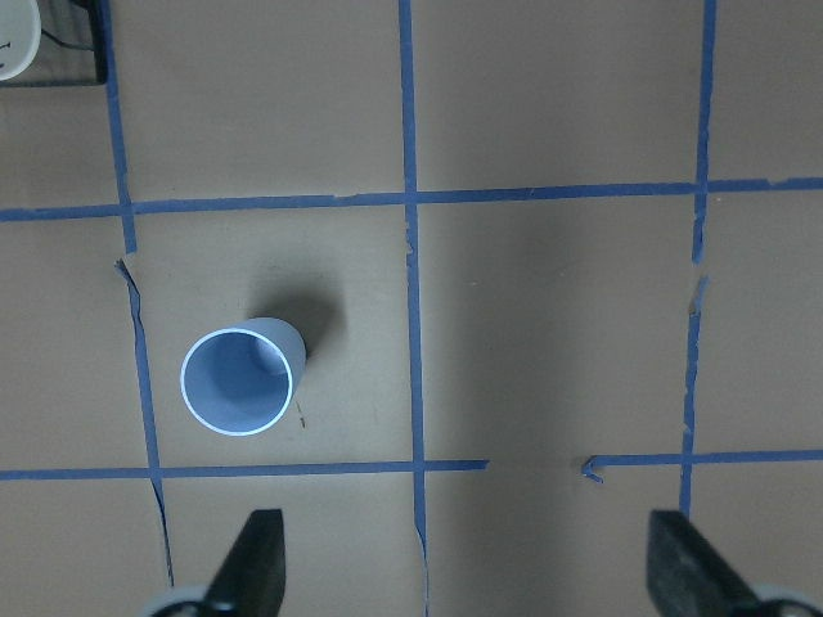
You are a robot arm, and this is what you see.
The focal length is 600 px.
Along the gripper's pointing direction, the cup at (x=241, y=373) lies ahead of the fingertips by 344 millimeters.
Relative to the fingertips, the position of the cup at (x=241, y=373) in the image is higher.
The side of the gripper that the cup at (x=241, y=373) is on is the left.
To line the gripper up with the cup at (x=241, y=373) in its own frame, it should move 163 millimeters to the left and 35 millimeters down.
